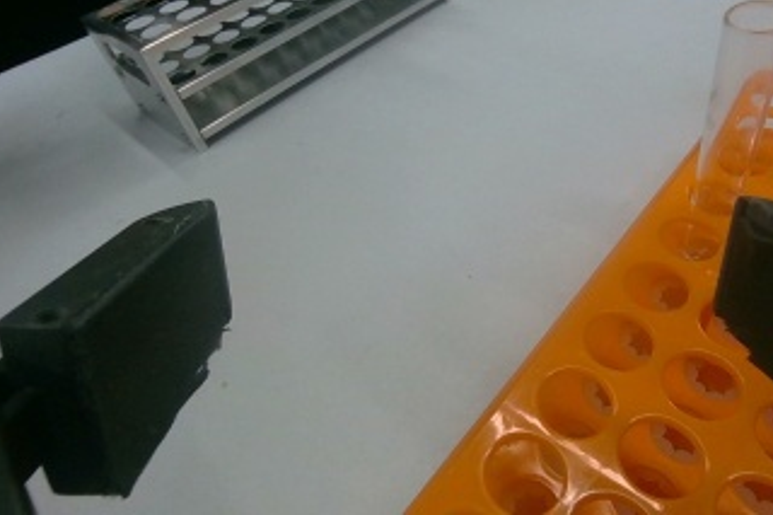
Q: If a crop mistakenly cut the test tube at (757, 20) out of the photo, which half was removed, left or right?
A: Right.
Q: Swinging the camera to the right, is the metal rack at (230, 32) lost from view earlier or later than the middle of the current shot?
A: Earlier.
